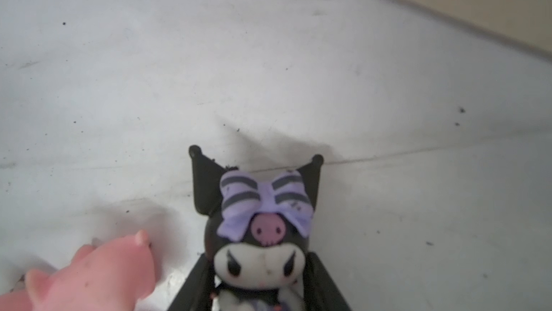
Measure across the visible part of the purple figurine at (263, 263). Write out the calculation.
Real size ≈ 2.8 cm
Endpoints: (213, 262), (304, 264)
Size in the image = √((304 - 213)² + (264 - 262)²) = 91 px
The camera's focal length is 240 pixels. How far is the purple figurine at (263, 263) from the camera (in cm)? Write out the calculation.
Depth = focal length · real size / size in the image = 240 · 2.8 / 91 = 7.4 cm
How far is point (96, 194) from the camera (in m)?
0.12
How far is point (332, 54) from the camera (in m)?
0.11
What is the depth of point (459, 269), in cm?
9.4
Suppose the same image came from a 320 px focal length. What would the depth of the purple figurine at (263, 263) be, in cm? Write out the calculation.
Depth = focal length · real size / size in the image = 320 · 2.8 / 91 = 9.8 cm
